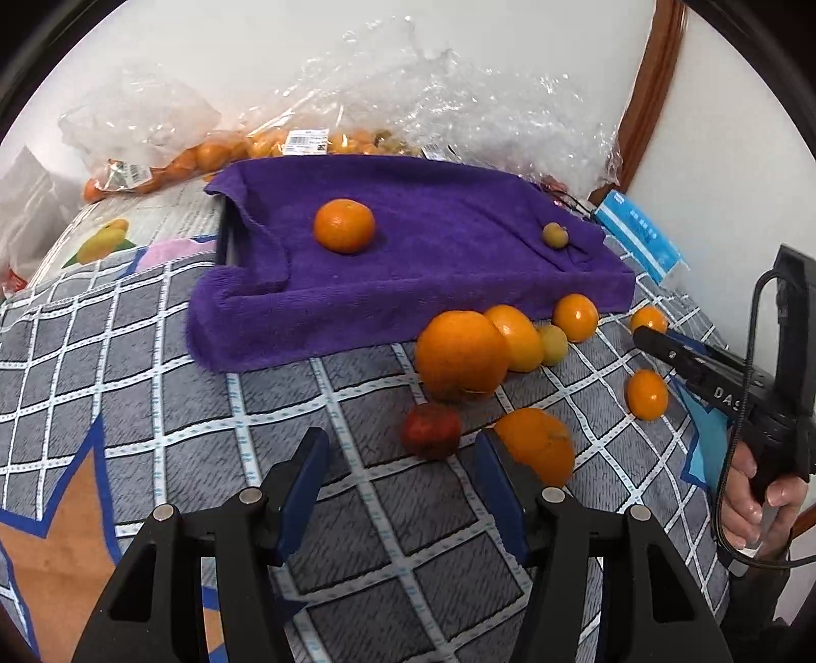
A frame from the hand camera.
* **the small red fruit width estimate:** 1 inch
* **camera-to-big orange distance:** 5 inches
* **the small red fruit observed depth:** 5 inches
